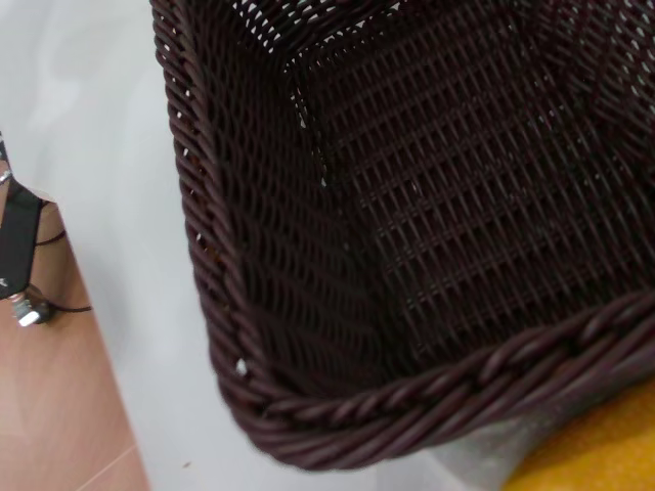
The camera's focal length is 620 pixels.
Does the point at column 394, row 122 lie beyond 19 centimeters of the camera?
yep

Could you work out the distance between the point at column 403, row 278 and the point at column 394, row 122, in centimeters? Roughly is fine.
Straight line: 10 centimeters.

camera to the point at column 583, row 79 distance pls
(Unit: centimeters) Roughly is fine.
It's 32 centimeters away.

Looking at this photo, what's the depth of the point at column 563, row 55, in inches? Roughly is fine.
Depth: 13 inches.

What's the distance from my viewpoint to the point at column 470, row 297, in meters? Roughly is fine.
Estimated at 0.29 meters.

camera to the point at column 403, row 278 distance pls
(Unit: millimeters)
Estimated at 308 millimeters.

